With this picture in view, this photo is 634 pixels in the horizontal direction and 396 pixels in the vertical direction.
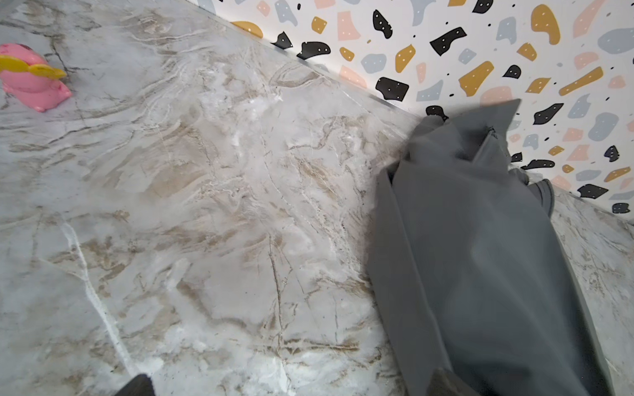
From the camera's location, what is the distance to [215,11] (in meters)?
0.454

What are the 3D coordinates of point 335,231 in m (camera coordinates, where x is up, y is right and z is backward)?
(-0.038, 0.021, -0.328)

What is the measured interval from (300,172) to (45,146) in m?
0.253

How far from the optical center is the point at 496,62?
487 millimetres

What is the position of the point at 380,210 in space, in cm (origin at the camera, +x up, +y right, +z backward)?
(-1.7, 7.5, -34.7)

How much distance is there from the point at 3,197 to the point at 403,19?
512mm

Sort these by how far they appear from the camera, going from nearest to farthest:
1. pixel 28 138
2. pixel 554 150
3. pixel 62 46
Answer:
1. pixel 28 138
2. pixel 62 46
3. pixel 554 150

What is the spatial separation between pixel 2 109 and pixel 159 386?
27.4 centimetres

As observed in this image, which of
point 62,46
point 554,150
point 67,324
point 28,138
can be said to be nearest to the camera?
point 67,324

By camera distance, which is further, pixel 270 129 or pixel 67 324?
pixel 270 129

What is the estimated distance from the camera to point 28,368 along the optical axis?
16.2 centimetres

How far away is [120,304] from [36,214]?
0.331ft

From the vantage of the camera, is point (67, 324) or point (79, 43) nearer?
point (67, 324)

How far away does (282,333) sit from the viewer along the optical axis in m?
0.246

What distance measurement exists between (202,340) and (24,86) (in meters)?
0.253

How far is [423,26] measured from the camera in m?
0.458

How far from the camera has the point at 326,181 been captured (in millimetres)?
361

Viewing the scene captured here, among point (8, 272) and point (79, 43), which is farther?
point (79, 43)

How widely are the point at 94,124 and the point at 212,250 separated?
170 mm

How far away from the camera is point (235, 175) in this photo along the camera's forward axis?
0.308 m

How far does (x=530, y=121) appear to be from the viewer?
1.819ft

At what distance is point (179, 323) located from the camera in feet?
0.703

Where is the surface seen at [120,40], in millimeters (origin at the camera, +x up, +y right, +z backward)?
(175, -236, -334)
